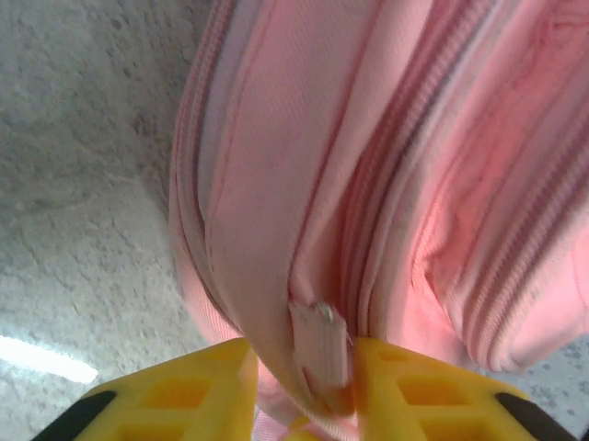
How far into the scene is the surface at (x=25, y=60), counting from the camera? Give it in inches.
Approximately 3 in.
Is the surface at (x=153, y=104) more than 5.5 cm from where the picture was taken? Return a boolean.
true
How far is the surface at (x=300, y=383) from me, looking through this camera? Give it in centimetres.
I'd estimate 9 cm.
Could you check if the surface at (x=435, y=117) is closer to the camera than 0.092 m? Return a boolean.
true
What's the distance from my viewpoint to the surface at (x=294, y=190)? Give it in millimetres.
It's about 78 mm away.
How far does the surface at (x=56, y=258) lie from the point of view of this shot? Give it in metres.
The depth is 0.11 m.
